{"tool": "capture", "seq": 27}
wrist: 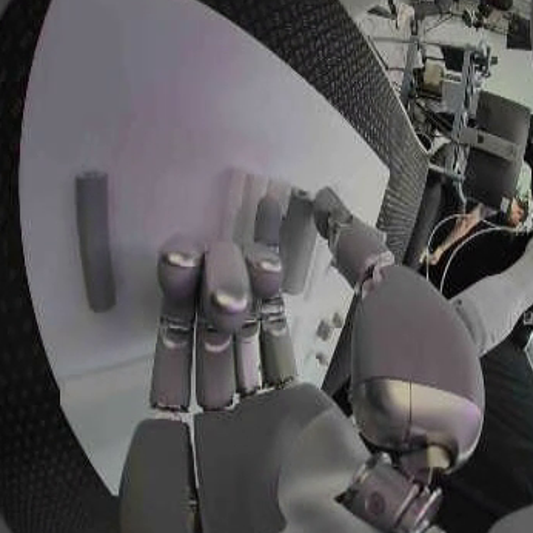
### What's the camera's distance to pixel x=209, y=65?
Depth: 0.090 m.

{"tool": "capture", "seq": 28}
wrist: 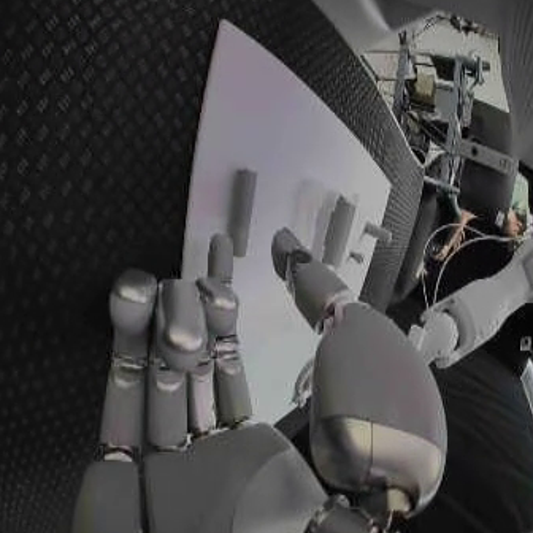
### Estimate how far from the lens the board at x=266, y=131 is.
Somewhere near 0.158 m.

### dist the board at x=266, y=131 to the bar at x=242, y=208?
About 0.057 m apart.

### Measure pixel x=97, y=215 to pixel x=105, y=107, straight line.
Somewhere around 0.050 m.

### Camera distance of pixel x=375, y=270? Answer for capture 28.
It's roughly 0.461 m from the lens.

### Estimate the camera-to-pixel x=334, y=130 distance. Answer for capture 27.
Maybe 0.167 m.

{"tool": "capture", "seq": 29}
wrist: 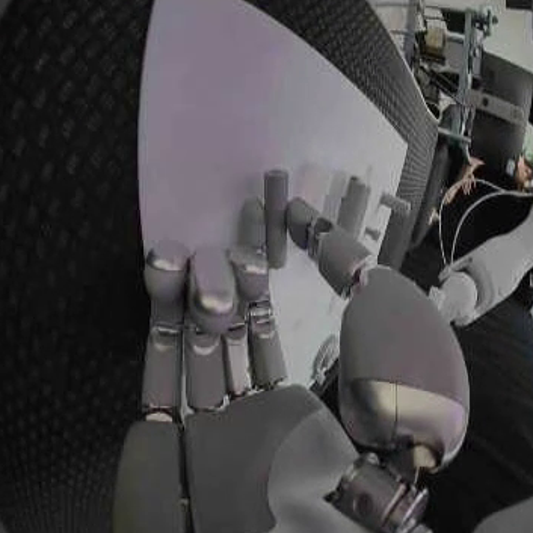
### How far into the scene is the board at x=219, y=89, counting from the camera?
0.087 m or so.

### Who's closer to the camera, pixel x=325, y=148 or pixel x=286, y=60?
Pixel x=286, y=60 is closer to the camera.

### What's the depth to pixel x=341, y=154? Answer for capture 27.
Pixel x=341, y=154 sits about 0.185 m away.

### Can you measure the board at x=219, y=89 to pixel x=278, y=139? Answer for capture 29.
About 0.047 m apart.

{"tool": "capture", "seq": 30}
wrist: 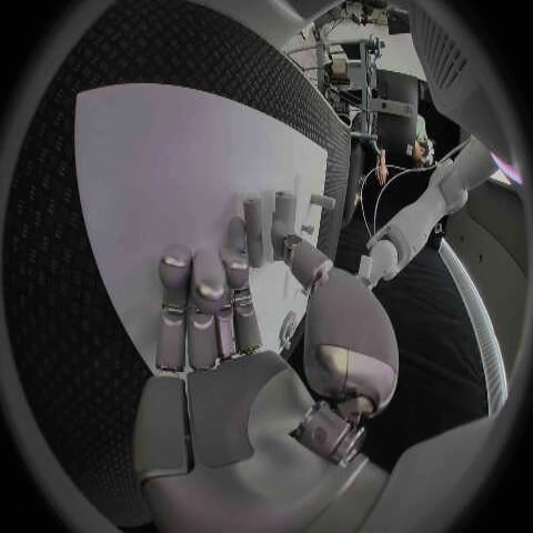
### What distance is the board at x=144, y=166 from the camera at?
Roughly 0.065 m from the viewpoint.

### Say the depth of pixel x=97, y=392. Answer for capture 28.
Looks like 0.119 m.

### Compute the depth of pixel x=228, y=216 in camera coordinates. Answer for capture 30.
Somewhere near 0.128 m.

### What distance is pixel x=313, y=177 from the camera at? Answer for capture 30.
The camera is 0.253 m from pixel x=313, y=177.

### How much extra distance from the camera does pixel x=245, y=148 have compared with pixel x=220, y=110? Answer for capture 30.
0.030 m farther.

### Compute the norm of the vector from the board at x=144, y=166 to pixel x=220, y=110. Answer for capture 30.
0.068 m or so.

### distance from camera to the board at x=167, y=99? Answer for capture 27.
Depth: 0.085 m.

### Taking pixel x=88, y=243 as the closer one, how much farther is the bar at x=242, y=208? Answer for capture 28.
The bar at x=242, y=208 is farther by 0.050 m.

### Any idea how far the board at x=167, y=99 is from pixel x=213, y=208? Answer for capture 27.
About 0.057 m.

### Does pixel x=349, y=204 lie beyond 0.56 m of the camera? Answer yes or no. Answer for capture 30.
Yes

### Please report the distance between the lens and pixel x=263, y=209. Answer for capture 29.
It's about 0.130 m away.

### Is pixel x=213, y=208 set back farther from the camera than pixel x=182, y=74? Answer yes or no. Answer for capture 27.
Yes

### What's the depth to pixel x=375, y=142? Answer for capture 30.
Around 0.723 m.

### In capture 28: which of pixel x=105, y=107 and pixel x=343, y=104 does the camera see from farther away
It would be pixel x=343, y=104.

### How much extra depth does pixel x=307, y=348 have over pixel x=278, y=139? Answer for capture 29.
0.157 m behind.

